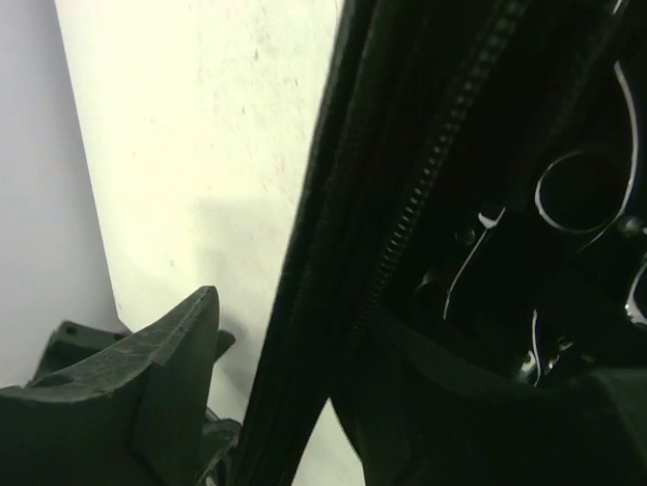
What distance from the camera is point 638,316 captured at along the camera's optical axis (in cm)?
12.2

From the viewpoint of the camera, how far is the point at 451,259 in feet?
0.512

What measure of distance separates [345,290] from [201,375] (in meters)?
0.052

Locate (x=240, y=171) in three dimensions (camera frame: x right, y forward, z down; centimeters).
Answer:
(-5.3, 28.0, -4.5)

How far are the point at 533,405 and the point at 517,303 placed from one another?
109 mm

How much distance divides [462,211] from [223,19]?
193 millimetres

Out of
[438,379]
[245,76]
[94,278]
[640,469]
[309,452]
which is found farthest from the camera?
[94,278]

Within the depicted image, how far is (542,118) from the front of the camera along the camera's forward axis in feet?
0.414

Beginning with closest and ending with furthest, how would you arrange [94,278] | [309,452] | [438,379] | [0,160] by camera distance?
[438,379], [309,452], [0,160], [94,278]

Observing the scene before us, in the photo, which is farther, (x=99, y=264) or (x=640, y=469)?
(x=99, y=264)

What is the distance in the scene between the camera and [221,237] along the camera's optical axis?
323 millimetres

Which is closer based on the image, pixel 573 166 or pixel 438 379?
pixel 438 379

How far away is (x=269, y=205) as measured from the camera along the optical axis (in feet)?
0.861

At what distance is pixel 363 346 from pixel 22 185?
0.673 meters

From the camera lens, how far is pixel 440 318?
16.3 centimetres

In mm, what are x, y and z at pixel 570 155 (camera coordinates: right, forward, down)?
(66, 126, -24)

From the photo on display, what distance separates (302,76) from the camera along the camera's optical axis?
0.214 m

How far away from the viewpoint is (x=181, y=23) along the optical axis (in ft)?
0.983

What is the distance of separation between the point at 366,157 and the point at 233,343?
287mm

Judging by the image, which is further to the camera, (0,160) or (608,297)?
(0,160)

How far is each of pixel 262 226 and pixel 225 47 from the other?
109 millimetres

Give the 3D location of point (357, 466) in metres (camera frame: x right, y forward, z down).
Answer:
(0.018, 0.250, 0.123)

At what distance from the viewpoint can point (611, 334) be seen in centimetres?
12.7
